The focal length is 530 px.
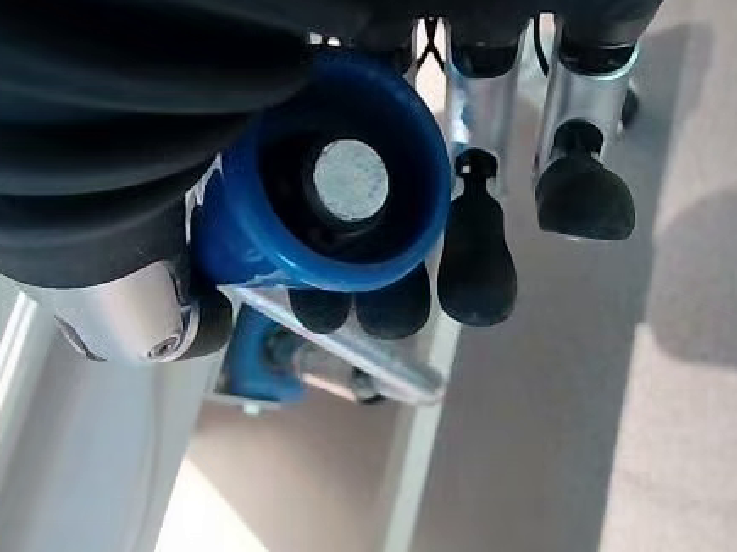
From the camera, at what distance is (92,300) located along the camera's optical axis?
0.329 feet

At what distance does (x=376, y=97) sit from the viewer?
0.101 metres

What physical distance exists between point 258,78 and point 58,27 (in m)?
0.021

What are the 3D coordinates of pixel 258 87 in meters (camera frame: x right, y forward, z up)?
(-0.014, 0.068, 0.023)

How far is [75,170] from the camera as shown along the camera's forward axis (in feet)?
0.218

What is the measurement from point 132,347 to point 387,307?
5.3 centimetres

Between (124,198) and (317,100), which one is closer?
(124,198)

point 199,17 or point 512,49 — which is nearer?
point 199,17

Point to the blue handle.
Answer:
(338,195)

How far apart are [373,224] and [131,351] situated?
0.192ft

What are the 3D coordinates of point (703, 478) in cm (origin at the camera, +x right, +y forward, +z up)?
(28.6, 43.8, -17.3)

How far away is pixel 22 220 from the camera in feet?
0.240

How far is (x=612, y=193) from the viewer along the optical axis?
11.9 cm

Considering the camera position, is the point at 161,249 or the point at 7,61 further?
the point at 161,249

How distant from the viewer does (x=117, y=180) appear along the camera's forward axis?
70 mm

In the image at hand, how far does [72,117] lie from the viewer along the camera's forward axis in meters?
0.063

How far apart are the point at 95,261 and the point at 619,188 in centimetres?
10.8

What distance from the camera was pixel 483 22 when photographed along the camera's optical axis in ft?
0.352
